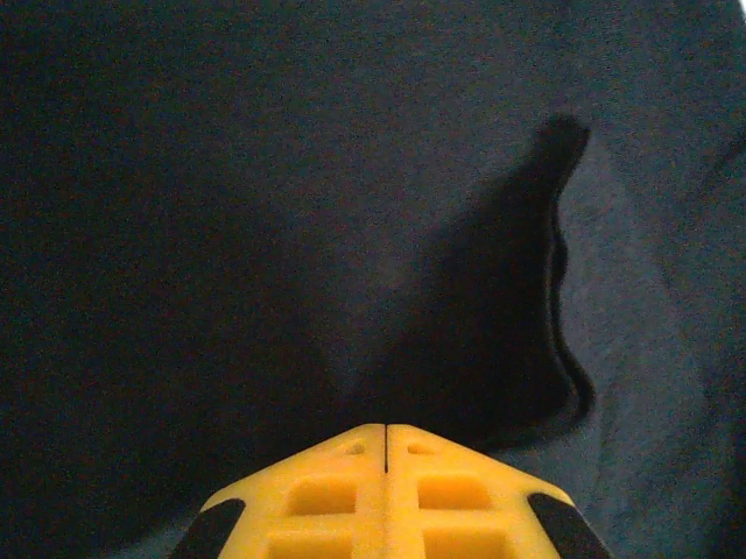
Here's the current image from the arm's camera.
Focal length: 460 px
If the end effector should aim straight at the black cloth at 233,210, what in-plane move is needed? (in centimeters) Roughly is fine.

3 cm to the left and 4 cm up

